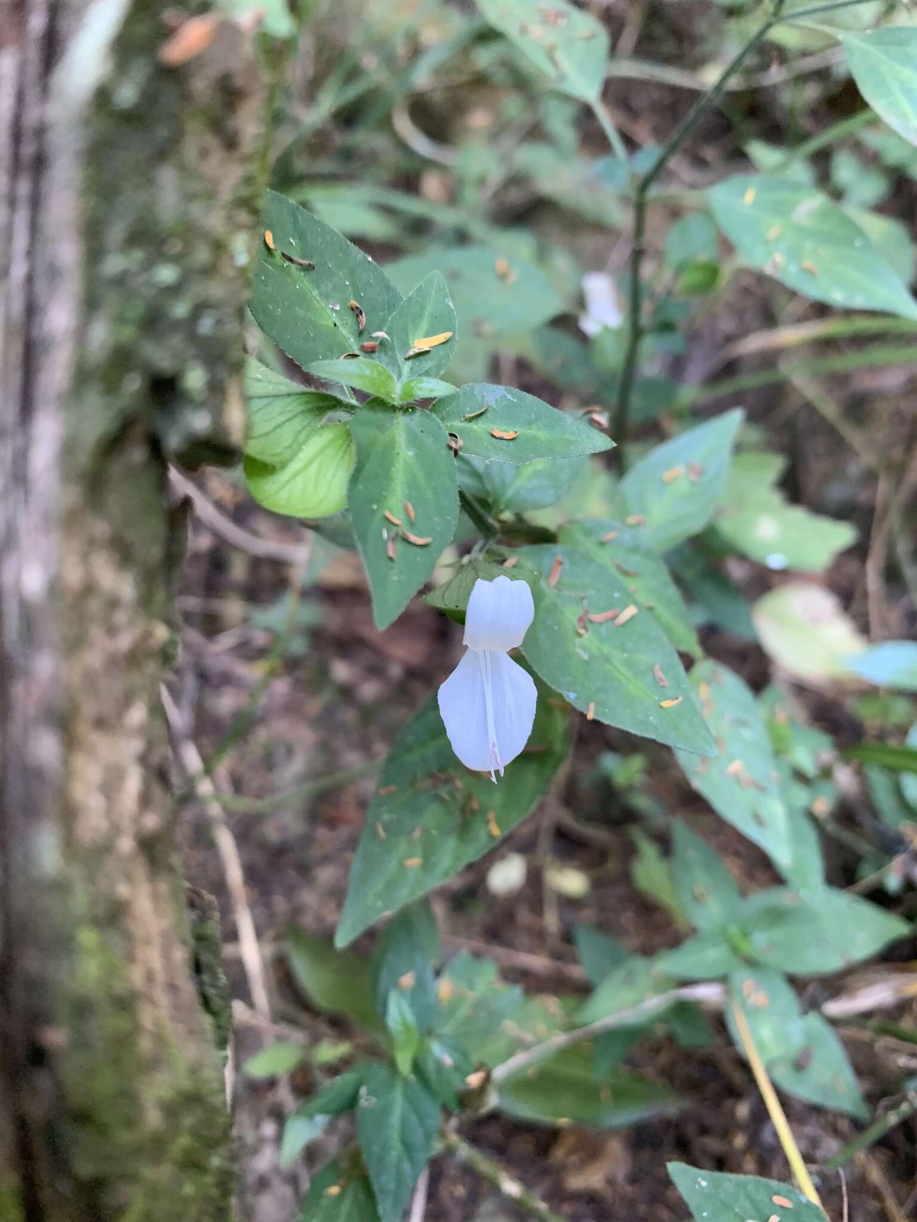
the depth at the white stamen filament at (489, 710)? Somewhere near 14.9 centimeters.
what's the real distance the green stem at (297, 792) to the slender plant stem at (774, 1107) Close to 13.1 centimeters.
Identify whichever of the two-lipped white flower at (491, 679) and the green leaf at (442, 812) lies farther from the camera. Probably the green leaf.
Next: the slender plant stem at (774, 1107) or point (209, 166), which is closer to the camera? Point (209, 166), by the look of it.
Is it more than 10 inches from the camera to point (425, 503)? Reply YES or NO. NO
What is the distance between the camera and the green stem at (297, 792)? It's about 26.3 centimeters away.
